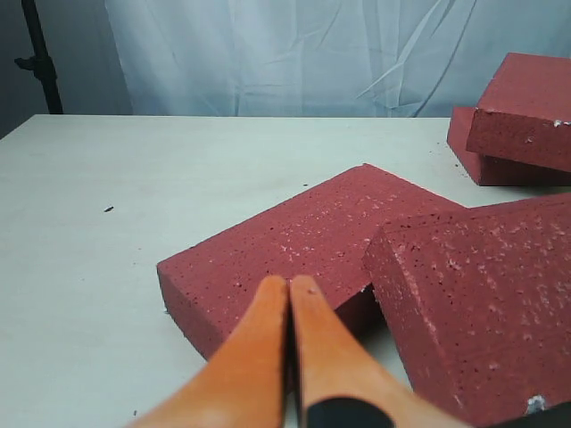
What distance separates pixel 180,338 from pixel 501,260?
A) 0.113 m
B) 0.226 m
B)

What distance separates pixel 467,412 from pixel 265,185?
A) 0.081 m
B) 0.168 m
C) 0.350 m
C)

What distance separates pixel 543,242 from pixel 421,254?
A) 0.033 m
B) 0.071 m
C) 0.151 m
B)

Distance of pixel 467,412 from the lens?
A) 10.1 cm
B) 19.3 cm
B)

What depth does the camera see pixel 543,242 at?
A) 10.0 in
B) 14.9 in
A)

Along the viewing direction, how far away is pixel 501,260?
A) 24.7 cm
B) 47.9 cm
A)

